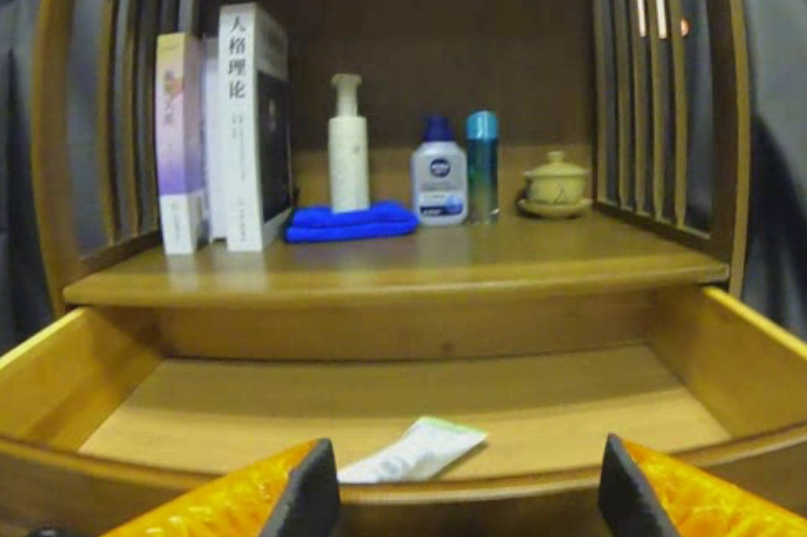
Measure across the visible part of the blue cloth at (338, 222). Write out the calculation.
Real span ≈ 12.9 cm
Edge pixels: (286, 225), (415, 218)
Span in the image = √((415 - 286)² + (225 - 218)²) = 129 px
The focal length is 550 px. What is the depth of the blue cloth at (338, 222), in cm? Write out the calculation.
Distance = focal length · real span / span in the image = 550 · 12.9 / 129 = 55.0 cm
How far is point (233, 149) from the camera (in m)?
0.459
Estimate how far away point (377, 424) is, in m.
0.381
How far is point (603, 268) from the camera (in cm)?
40.7
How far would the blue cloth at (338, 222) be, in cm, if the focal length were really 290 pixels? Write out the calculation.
Distance = focal length · real span / span in the image = 290 · 12.9 / 129 = 29.0 cm
